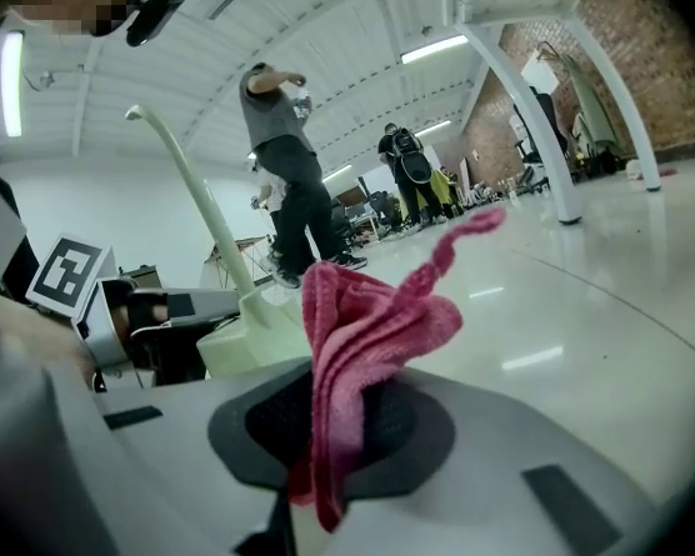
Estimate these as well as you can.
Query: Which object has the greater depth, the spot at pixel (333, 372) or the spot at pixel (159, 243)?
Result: The spot at pixel (159, 243).
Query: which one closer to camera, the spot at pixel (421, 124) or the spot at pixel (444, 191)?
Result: The spot at pixel (444, 191).
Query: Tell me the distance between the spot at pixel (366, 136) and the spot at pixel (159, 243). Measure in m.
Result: Approx. 5.45 metres.
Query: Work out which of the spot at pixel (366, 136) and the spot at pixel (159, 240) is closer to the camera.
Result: The spot at pixel (159, 240).
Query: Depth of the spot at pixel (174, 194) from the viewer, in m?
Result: Approx. 2.25 metres.
